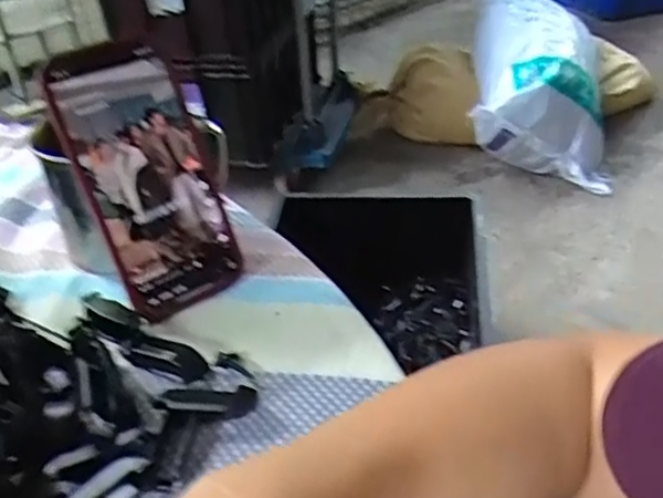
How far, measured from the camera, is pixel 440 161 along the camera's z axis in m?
2.220

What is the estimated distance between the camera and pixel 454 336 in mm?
1371

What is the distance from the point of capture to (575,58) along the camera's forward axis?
7.047 ft

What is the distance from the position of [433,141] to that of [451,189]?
0.363 metres

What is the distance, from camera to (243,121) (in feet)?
6.537

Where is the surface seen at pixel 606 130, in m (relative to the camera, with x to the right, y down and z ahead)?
(0.863, -0.373, 2.209)

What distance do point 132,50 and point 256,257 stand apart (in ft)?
0.503

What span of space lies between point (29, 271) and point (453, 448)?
0.333 meters

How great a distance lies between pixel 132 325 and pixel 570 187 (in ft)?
6.015

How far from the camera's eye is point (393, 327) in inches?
58.38

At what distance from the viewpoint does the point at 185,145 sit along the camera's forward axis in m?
0.432

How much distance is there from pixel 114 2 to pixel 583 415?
1.882 metres

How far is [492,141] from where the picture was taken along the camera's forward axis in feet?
6.693

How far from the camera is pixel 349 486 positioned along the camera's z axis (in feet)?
0.820

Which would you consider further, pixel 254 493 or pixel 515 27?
pixel 515 27

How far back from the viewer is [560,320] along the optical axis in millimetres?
1643

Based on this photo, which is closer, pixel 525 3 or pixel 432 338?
pixel 432 338

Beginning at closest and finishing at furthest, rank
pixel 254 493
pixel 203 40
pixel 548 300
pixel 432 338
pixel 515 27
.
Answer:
1. pixel 254 493
2. pixel 432 338
3. pixel 548 300
4. pixel 203 40
5. pixel 515 27

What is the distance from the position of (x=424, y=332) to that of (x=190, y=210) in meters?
1.040

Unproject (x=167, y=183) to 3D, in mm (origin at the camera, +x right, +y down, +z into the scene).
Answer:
(-100, -40, 430)

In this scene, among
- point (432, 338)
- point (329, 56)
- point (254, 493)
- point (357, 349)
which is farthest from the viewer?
point (329, 56)

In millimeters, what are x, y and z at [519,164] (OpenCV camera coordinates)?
(562, -252, 2097)
